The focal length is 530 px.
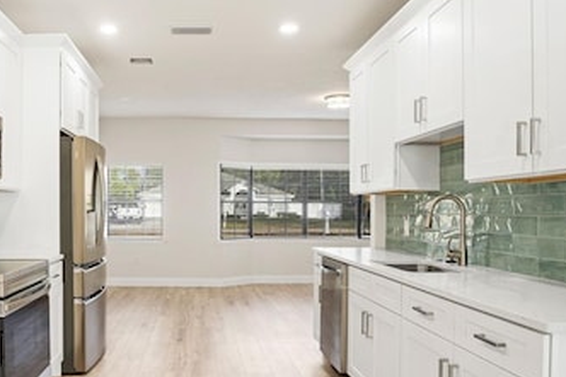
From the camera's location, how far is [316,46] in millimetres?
4883

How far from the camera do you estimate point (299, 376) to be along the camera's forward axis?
12.8ft

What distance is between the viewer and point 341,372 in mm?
3756

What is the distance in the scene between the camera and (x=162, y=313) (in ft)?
19.8

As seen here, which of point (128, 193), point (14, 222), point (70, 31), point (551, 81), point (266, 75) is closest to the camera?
point (551, 81)

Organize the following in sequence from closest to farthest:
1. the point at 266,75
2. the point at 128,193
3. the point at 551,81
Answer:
the point at 551,81
the point at 266,75
the point at 128,193

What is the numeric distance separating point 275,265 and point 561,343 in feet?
23.6

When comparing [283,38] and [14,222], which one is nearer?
[14,222]

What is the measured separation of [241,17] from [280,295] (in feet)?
14.8

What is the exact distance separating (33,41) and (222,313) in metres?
3.80

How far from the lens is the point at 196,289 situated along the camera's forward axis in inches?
309

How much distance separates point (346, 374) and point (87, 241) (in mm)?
2106

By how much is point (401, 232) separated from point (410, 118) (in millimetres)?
1307

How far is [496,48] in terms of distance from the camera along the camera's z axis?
2561mm

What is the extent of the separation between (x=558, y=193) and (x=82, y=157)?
289cm

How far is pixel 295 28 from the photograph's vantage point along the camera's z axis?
4336 millimetres

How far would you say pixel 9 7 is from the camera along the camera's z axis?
3588 mm

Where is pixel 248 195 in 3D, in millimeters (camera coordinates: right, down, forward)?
(-614, 124, 8778)

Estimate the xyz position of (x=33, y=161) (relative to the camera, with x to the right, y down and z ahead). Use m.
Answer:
(-1.78, -0.20, 3.53)

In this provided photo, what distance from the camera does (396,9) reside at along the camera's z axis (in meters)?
4.10

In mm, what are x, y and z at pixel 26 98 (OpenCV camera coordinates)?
(-1834, -653, 3555)

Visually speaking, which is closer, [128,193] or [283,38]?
[283,38]

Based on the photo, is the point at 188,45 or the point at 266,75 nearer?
the point at 188,45
